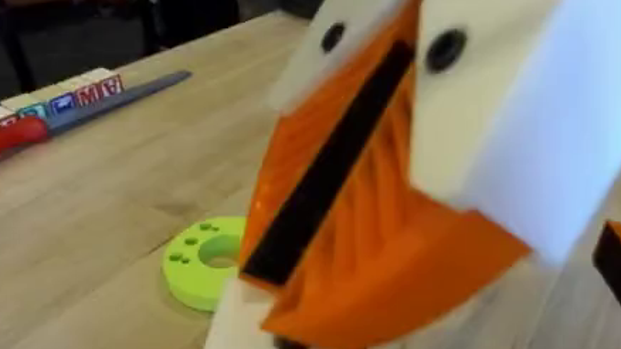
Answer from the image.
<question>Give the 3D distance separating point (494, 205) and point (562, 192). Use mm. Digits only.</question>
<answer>17</answer>
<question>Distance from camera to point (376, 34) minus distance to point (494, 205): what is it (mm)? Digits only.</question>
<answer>56</answer>
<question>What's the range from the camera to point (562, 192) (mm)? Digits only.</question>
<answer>103</answer>
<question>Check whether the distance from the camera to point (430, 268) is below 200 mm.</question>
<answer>yes</answer>
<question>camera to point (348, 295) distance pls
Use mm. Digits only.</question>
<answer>113</answer>
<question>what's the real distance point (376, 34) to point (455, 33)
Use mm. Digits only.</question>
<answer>45</answer>
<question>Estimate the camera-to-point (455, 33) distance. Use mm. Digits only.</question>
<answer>114</answer>
